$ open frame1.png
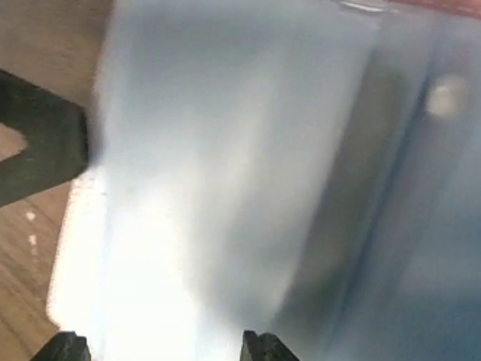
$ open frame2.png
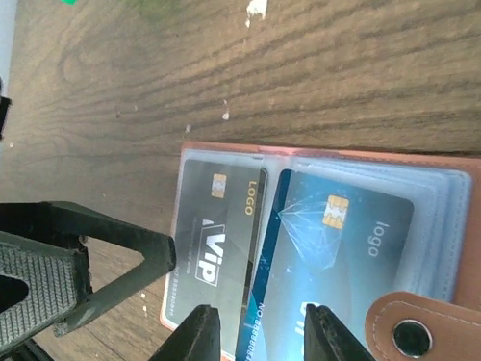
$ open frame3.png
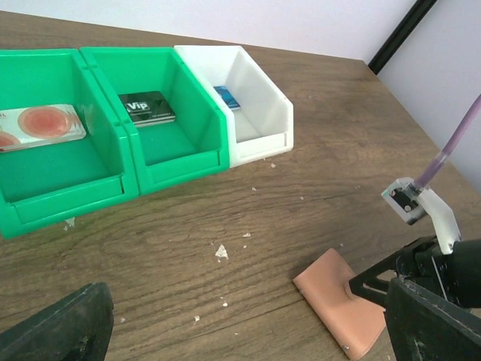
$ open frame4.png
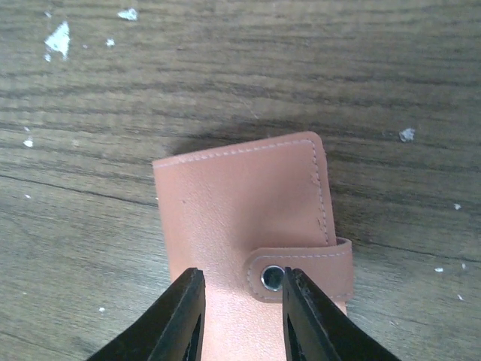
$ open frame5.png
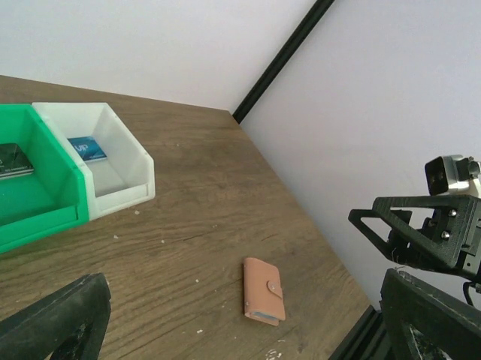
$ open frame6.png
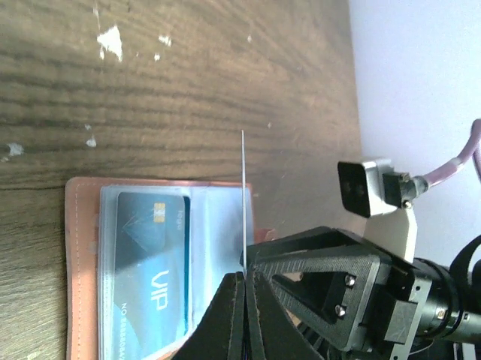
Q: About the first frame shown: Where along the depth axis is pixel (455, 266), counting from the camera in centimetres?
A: 9 cm
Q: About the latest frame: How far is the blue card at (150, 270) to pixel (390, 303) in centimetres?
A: 14 cm
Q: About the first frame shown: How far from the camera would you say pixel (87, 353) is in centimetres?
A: 9 cm
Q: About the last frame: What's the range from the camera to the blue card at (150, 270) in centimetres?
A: 16 cm
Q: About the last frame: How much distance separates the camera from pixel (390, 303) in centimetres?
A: 18 cm
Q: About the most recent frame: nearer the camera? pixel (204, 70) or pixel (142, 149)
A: pixel (142, 149)
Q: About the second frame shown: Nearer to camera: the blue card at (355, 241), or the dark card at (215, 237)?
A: the blue card
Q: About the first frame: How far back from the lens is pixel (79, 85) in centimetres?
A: 16 cm
